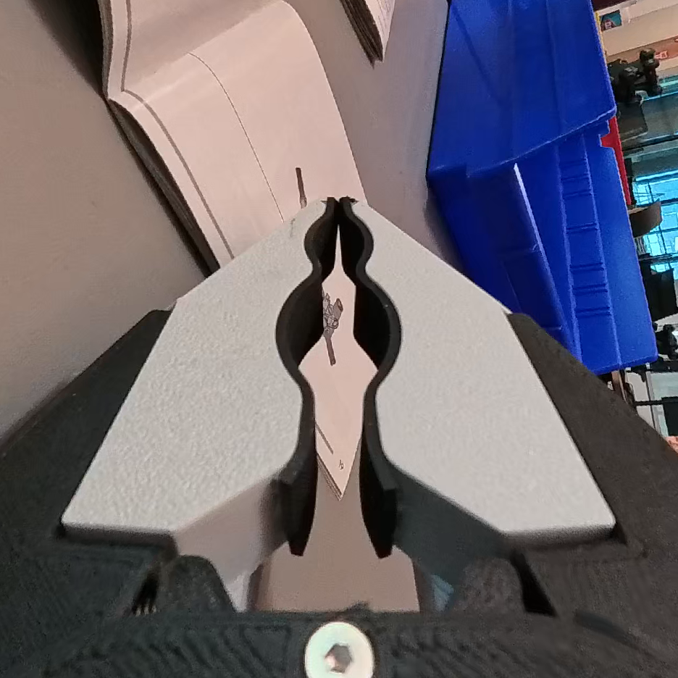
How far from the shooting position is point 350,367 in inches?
8.22

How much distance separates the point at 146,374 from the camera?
0.277 feet

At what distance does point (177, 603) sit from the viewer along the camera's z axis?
0.201ft

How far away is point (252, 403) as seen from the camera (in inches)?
3.17

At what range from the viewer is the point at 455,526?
0.07 meters

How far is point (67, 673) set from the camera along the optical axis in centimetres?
5.4

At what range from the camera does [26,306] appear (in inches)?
3.98

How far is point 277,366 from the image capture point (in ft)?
0.28

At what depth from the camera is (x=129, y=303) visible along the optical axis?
122 millimetres
